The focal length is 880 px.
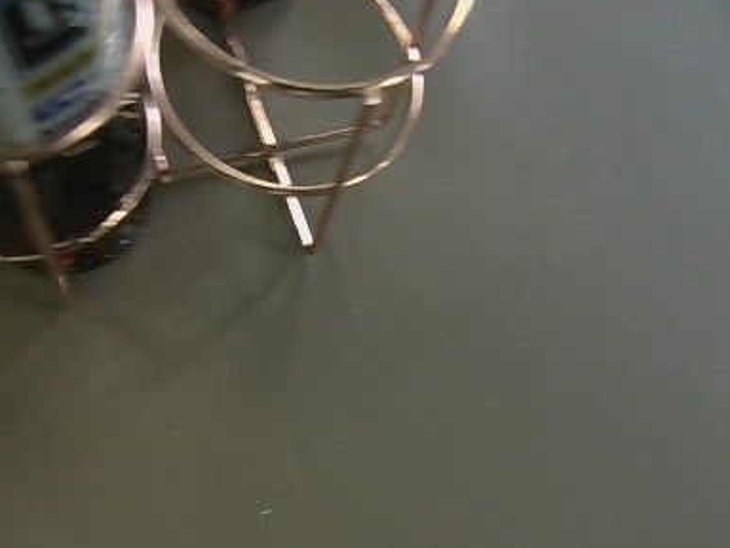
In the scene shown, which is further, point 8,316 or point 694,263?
point 694,263

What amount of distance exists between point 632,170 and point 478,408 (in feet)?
0.414

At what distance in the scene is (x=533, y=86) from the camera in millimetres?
391

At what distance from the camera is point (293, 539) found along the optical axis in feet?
1.027

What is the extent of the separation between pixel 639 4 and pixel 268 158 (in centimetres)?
18.6

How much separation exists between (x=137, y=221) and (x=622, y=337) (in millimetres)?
198

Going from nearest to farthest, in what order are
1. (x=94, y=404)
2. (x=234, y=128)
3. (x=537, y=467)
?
(x=94, y=404) → (x=537, y=467) → (x=234, y=128)

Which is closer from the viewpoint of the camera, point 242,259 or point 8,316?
point 8,316

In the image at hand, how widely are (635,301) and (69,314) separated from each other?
22.5cm

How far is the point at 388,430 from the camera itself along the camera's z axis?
0.332 m

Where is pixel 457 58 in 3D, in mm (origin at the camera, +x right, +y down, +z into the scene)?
(39, -91, 389)

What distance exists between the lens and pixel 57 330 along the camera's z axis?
32.2cm

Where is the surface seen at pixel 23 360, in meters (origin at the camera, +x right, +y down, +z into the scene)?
(-0.125, 0.031, 0.317)

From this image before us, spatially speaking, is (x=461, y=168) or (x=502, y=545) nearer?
(x=502, y=545)

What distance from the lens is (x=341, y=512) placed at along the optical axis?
31.9 centimetres

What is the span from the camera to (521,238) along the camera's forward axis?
0.368 meters

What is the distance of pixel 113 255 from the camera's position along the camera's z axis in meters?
0.334

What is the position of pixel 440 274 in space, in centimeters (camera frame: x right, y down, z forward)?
(3.0, 0.1, 35.6)

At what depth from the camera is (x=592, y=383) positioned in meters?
0.353

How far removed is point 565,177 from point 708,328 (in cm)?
8.5

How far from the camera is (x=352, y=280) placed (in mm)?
349

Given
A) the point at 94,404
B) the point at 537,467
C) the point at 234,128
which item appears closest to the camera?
the point at 94,404

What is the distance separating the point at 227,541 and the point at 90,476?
5.4 centimetres
